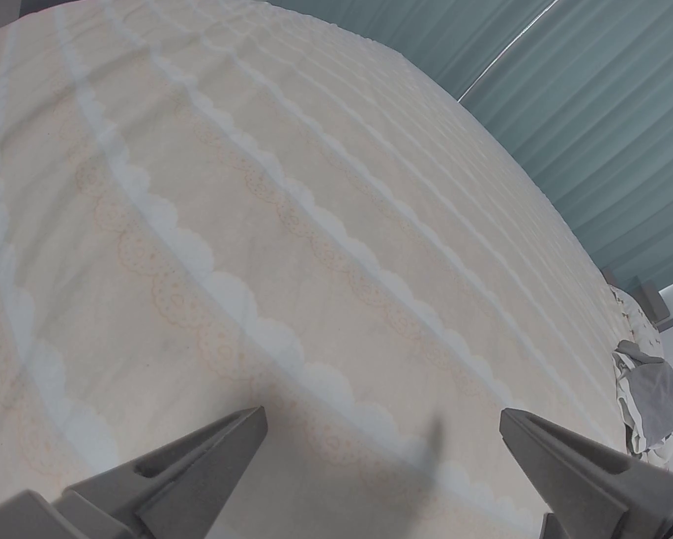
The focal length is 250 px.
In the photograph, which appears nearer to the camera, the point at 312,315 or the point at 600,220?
the point at 312,315

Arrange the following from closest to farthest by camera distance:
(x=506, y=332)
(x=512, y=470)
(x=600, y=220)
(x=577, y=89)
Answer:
(x=512, y=470)
(x=506, y=332)
(x=577, y=89)
(x=600, y=220)

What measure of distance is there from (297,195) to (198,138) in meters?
0.076

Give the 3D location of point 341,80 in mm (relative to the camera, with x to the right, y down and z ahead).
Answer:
(-2, -265, 317)

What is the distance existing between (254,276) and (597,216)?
5.576 ft

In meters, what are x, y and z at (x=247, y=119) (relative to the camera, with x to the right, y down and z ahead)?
(-0.070, -0.113, 0.178)

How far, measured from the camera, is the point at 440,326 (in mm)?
153

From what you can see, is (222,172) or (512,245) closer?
(222,172)

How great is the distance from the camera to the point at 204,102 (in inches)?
6.60

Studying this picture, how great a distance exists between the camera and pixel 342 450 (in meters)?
0.091

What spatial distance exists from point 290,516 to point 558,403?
0.258 meters

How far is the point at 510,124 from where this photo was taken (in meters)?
1.048

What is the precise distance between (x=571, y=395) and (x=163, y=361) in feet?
1.160

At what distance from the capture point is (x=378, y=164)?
226 millimetres

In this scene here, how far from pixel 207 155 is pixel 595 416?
48.6 cm

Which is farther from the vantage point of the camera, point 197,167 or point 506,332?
point 506,332

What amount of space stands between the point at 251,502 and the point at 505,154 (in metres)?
1.079

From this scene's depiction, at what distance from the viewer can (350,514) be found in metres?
0.076

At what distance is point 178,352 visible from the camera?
0.289 ft

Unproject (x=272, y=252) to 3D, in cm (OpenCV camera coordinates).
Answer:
(-3.3, -0.9, 12.9)

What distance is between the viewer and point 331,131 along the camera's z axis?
0.724ft

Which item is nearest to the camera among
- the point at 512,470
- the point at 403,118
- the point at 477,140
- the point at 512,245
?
the point at 512,470

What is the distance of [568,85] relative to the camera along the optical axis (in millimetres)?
763
